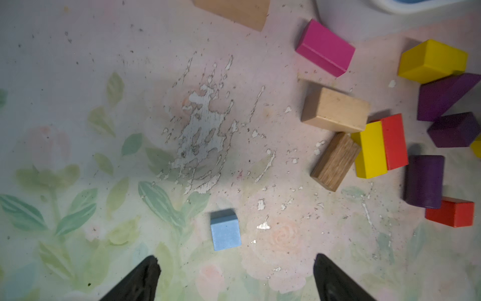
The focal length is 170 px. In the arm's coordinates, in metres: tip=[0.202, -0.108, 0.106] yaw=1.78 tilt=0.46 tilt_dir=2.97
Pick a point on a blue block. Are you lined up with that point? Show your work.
Blue block: at (224, 226)
Where the gripper would land: (220, 205)
Offset right in the image ≈ 0.002 m
Offset up in the image ≈ -0.018 m
Image right, in the arm's axes = (cos(yaw), sin(yaw)) = (cos(1.78), sin(1.78)) = (-0.208, 0.978)
Image up, in the arm's axes = (-sin(yaw), cos(yaw)) = (-0.978, -0.208)
Move = offset right * image right + offset up * image up = 0.002 * (-0.208, 0.978) + (-0.018) * (-0.978, -0.208) = (0.017, 0.006) m
Target = tip + move = (0.202, -0.108) + (0.017, 0.006) = (0.219, -0.102) m
Length of the move = sqrt(0.017^2 + 0.006^2) = 0.018 m
Lined up (within 0.02 m)? 0.018 < 0.02, so yes
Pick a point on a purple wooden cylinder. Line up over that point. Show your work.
Purple wooden cylinder: at (426, 166)
Where the gripper would land: (220, 205)
Offset right in the image ≈ 0.242 m
Offset up in the image ≈ 0.039 m
Image right, in the arm's axes = (cos(yaw), sin(yaw)) = (cos(1.78), sin(1.78)) = (-0.208, 0.978)
Image up, in the arm's axes = (-sin(yaw), cos(yaw)) = (-0.978, -0.208)
Move = offset right * image right + offset up * image up = 0.242 * (-0.208, 0.978) + 0.039 * (-0.978, -0.208) = (-0.088, 0.229) m
Target = tip + move = (0.202, -0.108) + (-0.088, 0.229) = (0.114, 0.121) m
Length of the move = sqrt((-0.088)^2 + 0.229^2) = 0.245 m
Already lined up (within 0.02 m)? 0.245 >= 0.02, so no
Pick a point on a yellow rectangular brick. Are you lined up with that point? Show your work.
Yellow rectangular brick: at (371, 165)
Where the gripper would land: (220, 205)
Offset right in the image ≈ 0.177 m
Offset up in the image ≈ 0.040 m
Image right, in the arm's axes = (cos(yaw), sin(yaw)) = (cos(1.78), sin(1.78)) = (-0.208, 0.978)
Image up, in the arm's axes = (-sin(yaw), cos(yaw)) = (-0.978, -0.208)
Move = offset right * image right + offset up * image up = 0.177 * (-0.208, 0.978) + 0.040 * (-0.978, -0.208) = (-0.076, 0.165) m
Target = tip + move = (0.202, -0.108) + (-0.076, 0.165) = (0.126, 0.057) m
Length of the move = sqrt((-0.076)^2 + 0.165^2) = 0.182 m
Lined up (within 0.02 m)? 0.182 >= 0.02, so no
